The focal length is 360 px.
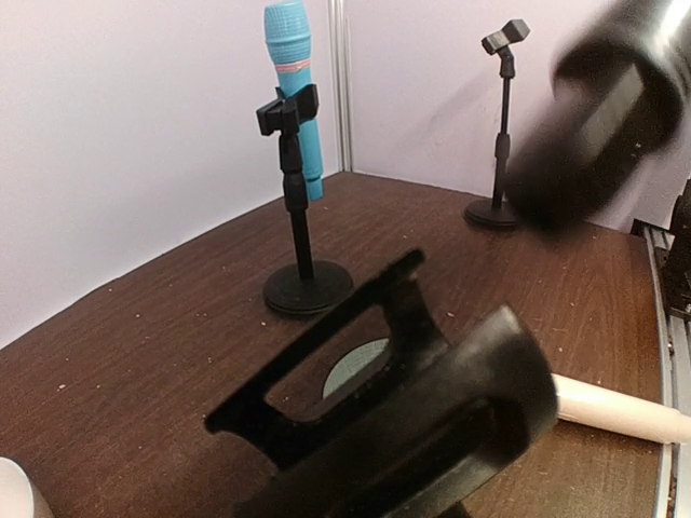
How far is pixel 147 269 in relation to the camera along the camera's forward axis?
1.689ft

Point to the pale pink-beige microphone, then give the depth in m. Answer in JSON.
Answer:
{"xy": [615, 410], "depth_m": 0.222}

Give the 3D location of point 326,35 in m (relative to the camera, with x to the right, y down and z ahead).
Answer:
(-0.067, -0.565, 0.749)

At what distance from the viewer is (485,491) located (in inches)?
8.41

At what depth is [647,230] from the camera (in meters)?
0.546

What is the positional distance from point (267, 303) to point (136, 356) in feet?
0.542

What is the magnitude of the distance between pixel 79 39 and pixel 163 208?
32.5 centimetres

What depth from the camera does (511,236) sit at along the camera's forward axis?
1.766ft

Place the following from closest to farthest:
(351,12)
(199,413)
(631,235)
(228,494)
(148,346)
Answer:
(228,494) < (199,413) < (148,346) < (631,235) < (351,12)

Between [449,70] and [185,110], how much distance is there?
1.741 ft

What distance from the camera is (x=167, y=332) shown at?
0.381 m

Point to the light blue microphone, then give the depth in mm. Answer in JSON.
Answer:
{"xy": [289, 65], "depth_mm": 310}

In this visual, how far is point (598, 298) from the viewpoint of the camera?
15.37 inches

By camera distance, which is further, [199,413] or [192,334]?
[192,334]

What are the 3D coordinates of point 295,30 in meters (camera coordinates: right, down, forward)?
(-0.055, -0.221, 0.284)

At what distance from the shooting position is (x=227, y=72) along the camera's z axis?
0.586 metres

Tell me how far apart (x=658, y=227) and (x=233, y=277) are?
77.8 cm

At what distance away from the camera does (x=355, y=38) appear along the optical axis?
75.6cm

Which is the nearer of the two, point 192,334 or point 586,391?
point 586,391

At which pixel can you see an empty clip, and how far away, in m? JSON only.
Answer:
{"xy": [504, 120], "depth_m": 0.511}
